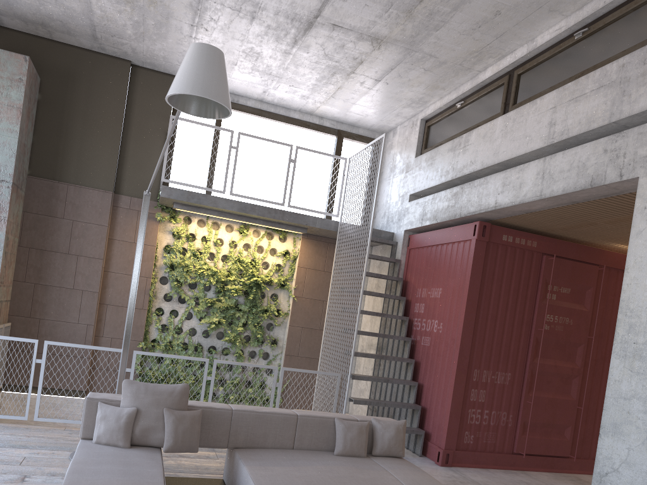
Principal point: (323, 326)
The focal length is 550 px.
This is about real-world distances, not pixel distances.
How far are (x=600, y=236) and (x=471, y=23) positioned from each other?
305 centimetres

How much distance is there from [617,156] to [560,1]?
1.84 meters

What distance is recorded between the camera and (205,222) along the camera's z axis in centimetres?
912

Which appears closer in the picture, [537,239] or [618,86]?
[618,86]

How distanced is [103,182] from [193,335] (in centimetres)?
273

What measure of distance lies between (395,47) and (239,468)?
17.4 feet

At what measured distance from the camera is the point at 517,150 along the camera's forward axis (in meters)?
6.15

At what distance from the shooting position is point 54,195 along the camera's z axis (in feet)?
26.5

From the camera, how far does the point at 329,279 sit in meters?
9.54

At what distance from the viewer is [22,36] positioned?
25.7 ft

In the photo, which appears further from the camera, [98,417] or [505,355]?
[505,355]

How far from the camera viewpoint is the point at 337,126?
9.61 meters

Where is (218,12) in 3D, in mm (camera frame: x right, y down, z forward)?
(-1244, -3709, 6550)

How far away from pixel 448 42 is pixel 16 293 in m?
6.72

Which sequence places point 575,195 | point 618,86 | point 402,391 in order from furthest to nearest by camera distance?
point 402,391 → point 575,195 → point 618,86

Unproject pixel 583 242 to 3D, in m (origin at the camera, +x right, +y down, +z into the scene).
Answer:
(3.56, -1.14, 7.59)

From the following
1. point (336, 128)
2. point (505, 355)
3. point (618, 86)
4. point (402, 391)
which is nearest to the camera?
point (618, 86)

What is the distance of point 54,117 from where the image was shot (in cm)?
803

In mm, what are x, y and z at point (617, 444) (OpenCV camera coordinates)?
(2332, 944, 4393)

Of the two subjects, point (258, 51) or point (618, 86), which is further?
point (258, 51)

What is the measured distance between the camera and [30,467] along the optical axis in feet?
16.6

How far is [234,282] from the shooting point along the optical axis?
917 centimetres

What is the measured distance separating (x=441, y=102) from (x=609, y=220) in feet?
10.3
